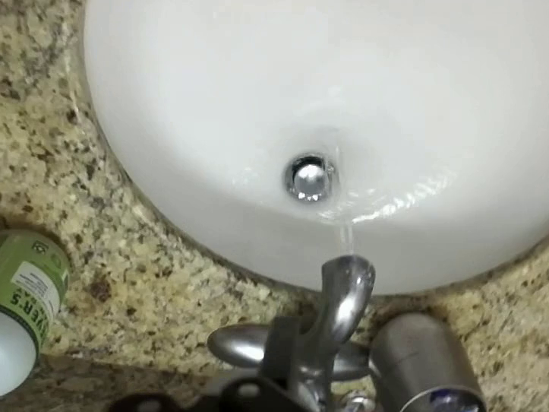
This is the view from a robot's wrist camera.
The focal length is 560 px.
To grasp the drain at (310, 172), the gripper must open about 0.042 m.
